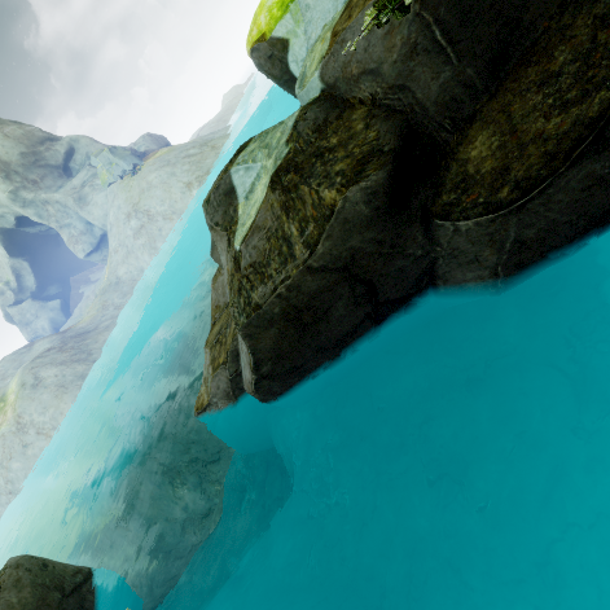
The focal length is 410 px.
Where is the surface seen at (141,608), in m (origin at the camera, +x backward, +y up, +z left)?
(-19.78, -15.15, 8.12)

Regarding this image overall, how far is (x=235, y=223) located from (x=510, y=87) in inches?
133

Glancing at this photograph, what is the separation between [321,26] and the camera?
18.5 ft

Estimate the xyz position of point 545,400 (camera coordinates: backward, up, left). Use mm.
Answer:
(-3155, -759, -1892)

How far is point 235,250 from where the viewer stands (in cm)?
521

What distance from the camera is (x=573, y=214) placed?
298 centimetres

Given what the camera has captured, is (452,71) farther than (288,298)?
No

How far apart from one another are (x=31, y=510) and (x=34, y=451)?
4.25 metres

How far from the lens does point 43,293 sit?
222 ft

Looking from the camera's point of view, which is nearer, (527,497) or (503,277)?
(527,497)

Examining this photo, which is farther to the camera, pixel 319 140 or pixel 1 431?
pixel 1 431

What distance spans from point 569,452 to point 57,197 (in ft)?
211

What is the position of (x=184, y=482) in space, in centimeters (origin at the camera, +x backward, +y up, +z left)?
(-2419, -1066, 717)

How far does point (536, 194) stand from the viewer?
296 cm

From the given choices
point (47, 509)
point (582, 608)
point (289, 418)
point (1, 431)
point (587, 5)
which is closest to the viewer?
point (582, 608)

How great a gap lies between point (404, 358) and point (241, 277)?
83.7 inches

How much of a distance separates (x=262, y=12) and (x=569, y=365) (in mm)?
7891

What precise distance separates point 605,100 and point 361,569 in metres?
4.07

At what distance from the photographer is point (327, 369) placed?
5219mm

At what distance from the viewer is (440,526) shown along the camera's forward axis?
3251 mm

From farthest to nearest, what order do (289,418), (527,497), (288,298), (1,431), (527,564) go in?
(1,431) > (289,418) > (288,298) > (527,497) > (527,564)

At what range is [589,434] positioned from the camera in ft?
9.10

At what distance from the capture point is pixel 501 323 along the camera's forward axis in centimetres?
392
